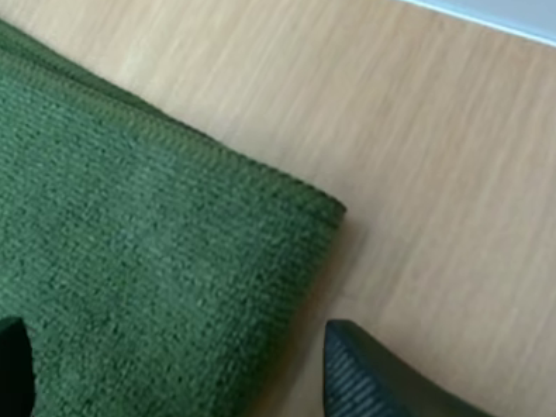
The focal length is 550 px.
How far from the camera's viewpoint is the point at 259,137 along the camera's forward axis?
0.143 m

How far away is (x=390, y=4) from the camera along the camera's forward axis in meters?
0.143

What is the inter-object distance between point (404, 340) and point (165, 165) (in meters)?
0.072

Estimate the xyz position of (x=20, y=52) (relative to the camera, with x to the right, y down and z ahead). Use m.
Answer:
(-0.081, -0.049, 0.165)

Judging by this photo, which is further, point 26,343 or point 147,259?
point 147,259

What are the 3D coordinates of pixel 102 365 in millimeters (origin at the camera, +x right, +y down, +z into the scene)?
(-43, 38, 131)

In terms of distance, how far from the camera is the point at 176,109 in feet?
0.495

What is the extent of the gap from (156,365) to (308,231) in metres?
0.048

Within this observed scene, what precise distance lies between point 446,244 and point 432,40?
0.052 metres

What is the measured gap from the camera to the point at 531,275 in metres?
0.119

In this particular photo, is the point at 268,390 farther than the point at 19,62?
No

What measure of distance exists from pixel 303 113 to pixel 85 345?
8.0cm

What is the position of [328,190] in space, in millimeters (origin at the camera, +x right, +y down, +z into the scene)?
(12, -4, 135)

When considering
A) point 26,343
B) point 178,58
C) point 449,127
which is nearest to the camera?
point 26,343

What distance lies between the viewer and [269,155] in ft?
0.462

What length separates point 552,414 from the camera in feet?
0.368

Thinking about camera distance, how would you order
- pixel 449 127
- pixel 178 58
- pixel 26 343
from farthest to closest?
pixel 178 58
pixel 449 127
pixel 26 343

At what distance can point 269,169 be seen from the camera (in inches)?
5.28

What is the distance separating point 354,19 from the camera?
0.474 ft

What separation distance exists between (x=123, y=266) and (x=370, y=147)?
6.9 cm

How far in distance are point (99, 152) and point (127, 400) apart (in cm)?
6.5

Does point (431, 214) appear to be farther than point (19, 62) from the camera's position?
No

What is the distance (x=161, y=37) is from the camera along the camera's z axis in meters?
0.158
